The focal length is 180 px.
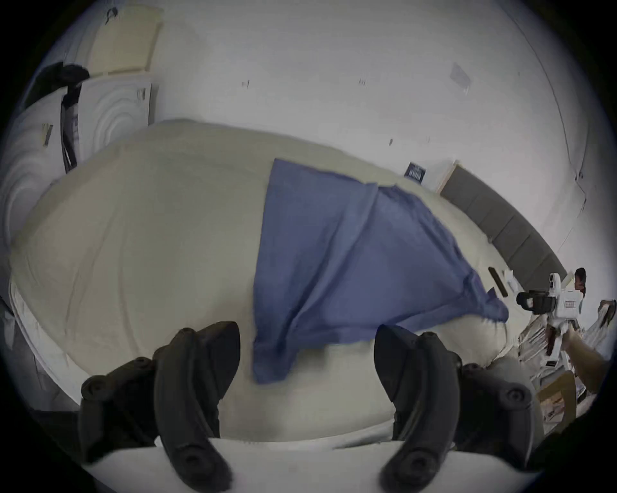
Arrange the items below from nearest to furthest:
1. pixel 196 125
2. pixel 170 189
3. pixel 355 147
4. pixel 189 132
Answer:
1. pixel 170 189
2. pixel 189 132
3. pixel 196 125
4. pixel 355 147

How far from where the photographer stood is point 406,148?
1.04 m

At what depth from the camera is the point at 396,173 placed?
1173mm

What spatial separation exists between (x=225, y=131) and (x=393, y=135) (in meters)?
1.02

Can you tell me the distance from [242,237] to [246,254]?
0.03 meters

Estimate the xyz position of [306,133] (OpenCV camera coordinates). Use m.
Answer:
(-0.018, -0.691, 0.965)

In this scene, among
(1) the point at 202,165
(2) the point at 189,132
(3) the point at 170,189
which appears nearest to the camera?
(3) the point at 170,189

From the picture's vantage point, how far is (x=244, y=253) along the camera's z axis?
22.7 cm

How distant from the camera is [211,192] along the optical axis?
0.971 feet

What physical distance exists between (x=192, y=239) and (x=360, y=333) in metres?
0.24

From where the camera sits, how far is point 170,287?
0.16 metres

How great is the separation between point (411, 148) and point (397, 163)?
0.522 feet

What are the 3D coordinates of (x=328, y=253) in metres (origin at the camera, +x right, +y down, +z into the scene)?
(0.030, 0.010, 0.275)

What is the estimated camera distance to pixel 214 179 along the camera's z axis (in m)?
0.33

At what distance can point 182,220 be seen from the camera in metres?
0.23

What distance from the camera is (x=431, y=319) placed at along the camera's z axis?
0.23 metres

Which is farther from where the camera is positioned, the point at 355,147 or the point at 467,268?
the point at 355,147

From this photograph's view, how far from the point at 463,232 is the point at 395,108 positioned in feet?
2.82

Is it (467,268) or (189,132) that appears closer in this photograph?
(467,268)

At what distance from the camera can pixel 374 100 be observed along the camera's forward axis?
0.83 metres

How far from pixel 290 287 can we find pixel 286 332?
57 millimetres

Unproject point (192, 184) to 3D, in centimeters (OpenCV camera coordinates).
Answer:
(-22.7, -12.3, 29.7)

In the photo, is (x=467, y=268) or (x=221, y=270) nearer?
(x=221, y=270)
